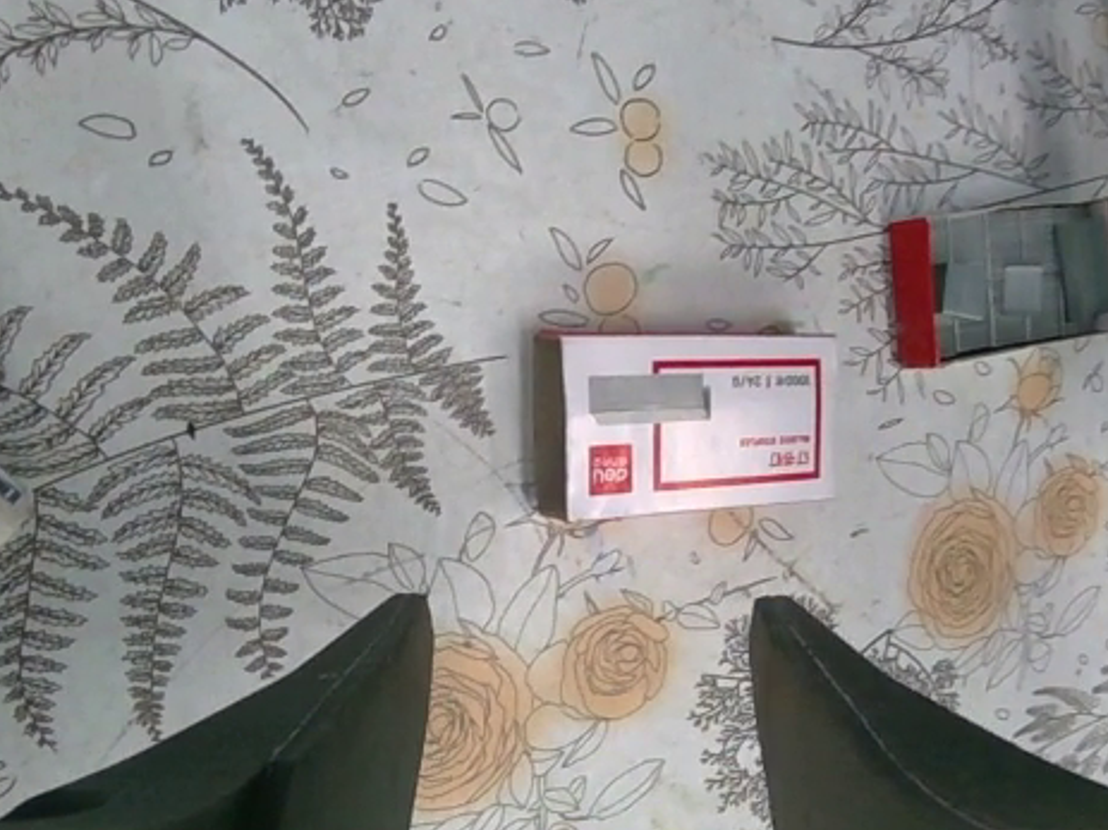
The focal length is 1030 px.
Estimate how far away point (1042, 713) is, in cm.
29.7
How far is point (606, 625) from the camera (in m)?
0.229
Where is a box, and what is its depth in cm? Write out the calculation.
Location: (678, 417)
Edges: (684, 509), (686, 337)
Size in the image = sqrt((686 - 684)^2 + (509 - 337)^2) = 172 px
Real size ≈ 3.6 cm
Depth = focal length * real size / size in the image = 1030 * 3.6 / 172 = 21.6 cm
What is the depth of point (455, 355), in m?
0.208
